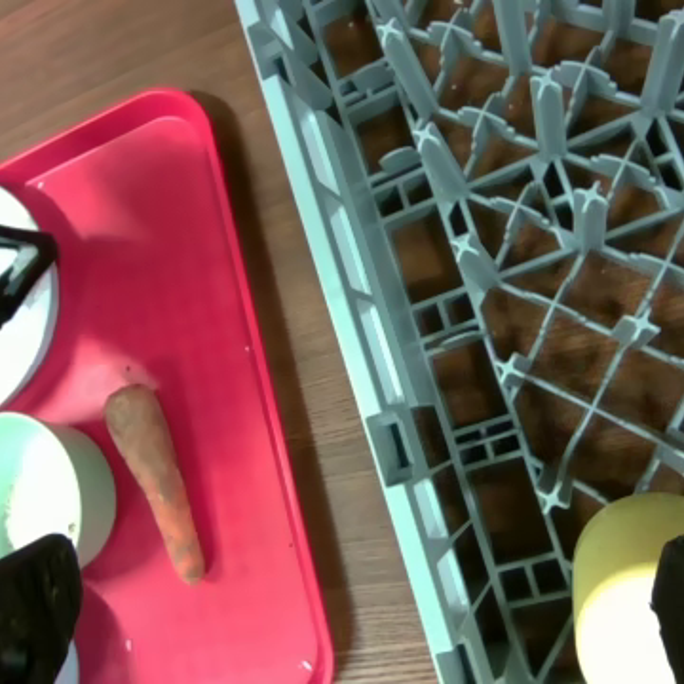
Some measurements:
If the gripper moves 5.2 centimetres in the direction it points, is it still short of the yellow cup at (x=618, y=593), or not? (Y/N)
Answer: Y
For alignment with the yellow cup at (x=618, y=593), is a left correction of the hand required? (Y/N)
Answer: N
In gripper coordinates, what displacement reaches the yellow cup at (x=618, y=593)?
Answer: right 7.9 centimetres; down 8.1 centimetres; forward 7.1 centimetres
